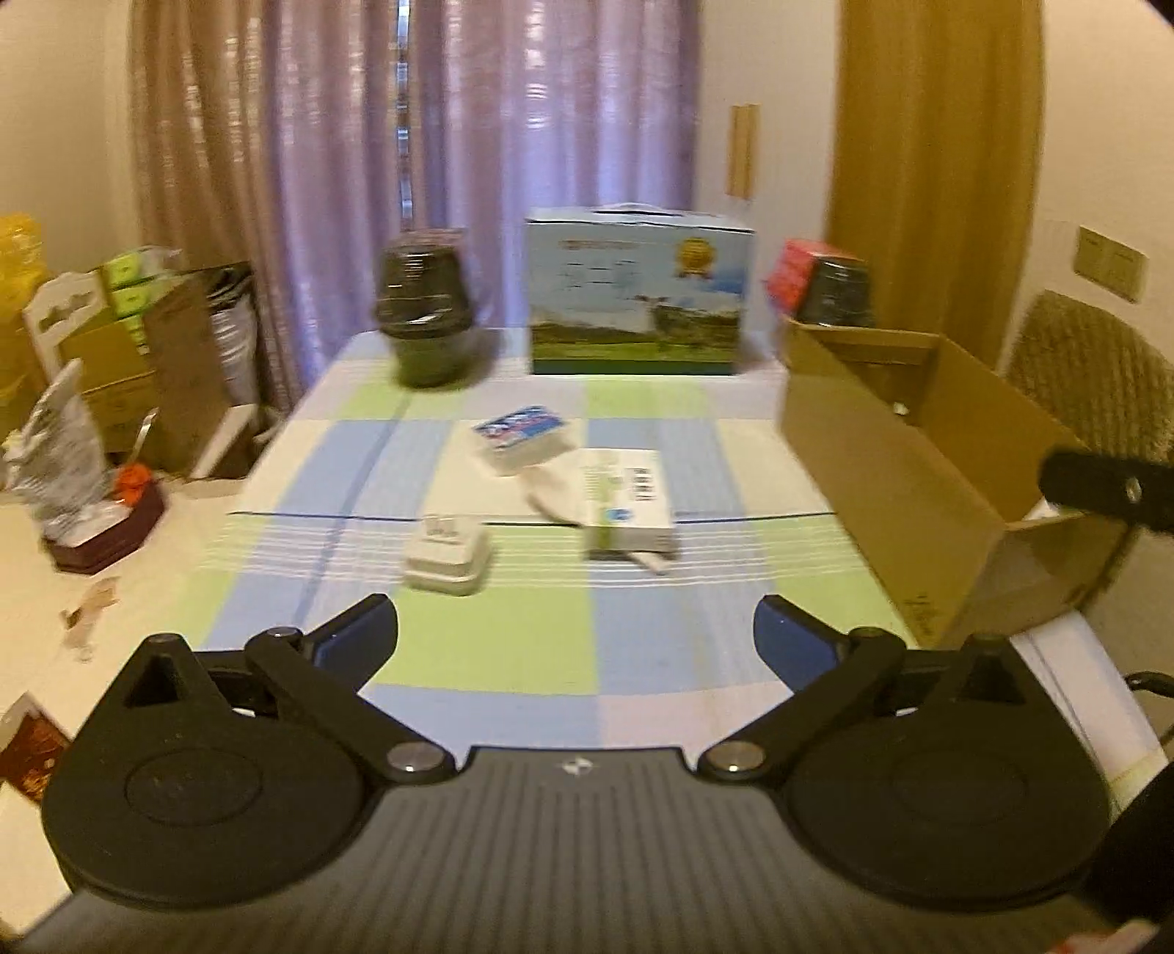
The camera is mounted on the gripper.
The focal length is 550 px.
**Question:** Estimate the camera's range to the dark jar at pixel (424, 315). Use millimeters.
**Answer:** 601 millimeters.

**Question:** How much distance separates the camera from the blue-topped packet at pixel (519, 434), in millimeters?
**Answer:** 533 millimeters.

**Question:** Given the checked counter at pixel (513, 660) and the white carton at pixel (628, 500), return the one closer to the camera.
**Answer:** The checked counter.

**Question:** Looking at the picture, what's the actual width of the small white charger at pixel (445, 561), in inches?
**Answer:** 2.6 inches.

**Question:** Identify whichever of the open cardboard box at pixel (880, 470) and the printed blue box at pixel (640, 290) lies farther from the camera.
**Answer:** The printed blue box.

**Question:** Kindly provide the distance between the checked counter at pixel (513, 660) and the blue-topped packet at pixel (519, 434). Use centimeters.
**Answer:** 24.4 centimeters.

